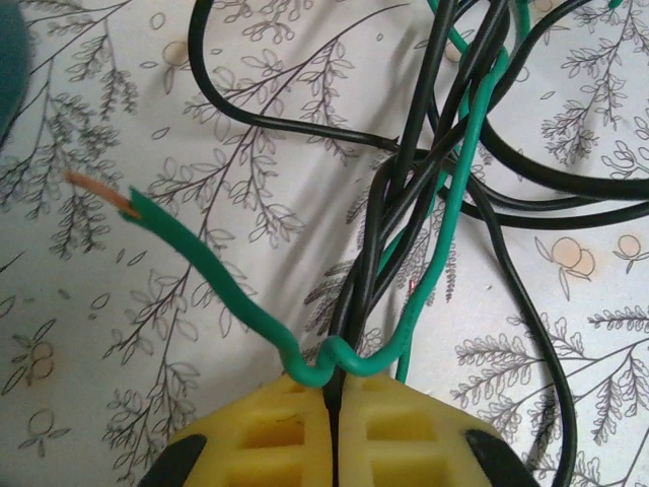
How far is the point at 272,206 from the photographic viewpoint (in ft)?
0.37

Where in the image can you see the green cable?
[447,224]

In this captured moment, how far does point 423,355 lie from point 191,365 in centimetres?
6.0

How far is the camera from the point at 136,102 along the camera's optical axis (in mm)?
117

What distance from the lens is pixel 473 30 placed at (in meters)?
0.13

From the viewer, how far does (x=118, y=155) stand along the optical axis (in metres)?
0.11

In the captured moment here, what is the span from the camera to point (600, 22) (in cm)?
13.7

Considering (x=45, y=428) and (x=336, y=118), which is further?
(x=336, y=118)

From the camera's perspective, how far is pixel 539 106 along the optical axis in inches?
5.00

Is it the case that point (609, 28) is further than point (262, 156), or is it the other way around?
point (609, 28)

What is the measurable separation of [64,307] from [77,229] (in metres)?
0.02

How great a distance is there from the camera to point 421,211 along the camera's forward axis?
0.10 meters

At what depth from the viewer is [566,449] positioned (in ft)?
0.33

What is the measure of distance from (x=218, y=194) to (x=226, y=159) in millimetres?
11

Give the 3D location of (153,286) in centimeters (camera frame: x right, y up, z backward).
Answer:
(-4.6, -1.1, -10.4)

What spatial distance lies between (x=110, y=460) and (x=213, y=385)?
29 millimetres

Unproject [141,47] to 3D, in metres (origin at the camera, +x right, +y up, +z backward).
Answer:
(-0.058, 0.061, -0.121)

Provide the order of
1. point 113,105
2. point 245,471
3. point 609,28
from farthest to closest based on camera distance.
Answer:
point 609,28
point 113,105
point 245,471
